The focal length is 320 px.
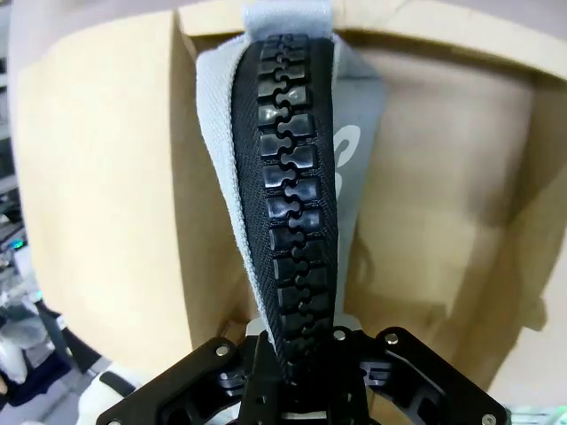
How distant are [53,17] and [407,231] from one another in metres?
0.397

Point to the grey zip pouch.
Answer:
(359,177)

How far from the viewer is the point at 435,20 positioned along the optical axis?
0.083 metres

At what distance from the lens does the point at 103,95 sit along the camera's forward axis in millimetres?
140

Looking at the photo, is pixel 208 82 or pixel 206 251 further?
pixel 206 251

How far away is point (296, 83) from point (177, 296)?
0.139 meters

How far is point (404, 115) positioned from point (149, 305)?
7.59 inches

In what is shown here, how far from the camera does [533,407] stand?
220 mm

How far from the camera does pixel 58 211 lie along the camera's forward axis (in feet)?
0.632

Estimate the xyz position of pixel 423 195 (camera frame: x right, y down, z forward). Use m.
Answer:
(0.087, -0.015, 0.189)

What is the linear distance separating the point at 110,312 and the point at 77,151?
0.379 ft

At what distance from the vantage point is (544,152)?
0.130 meters

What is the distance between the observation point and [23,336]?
1565mm

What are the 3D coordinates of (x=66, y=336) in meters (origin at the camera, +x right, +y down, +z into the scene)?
(-1.215, 0.654, 1.432)

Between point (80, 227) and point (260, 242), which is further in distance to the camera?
point (80, 227)

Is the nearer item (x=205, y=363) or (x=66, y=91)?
(x=205, y=363)

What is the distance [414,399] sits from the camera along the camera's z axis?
90mm

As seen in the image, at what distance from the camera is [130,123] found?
5.50 inches
